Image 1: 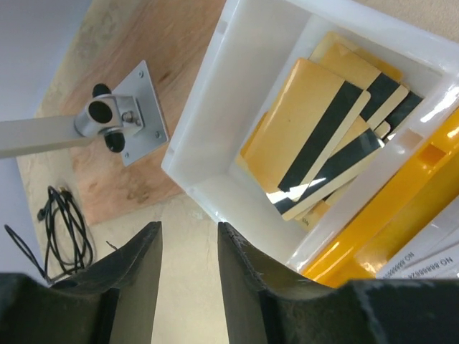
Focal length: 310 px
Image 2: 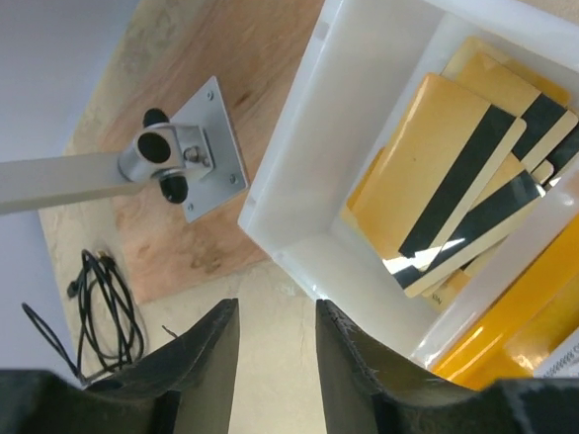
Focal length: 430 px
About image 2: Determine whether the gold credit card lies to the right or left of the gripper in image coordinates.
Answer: Right
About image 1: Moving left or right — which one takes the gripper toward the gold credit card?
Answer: Right
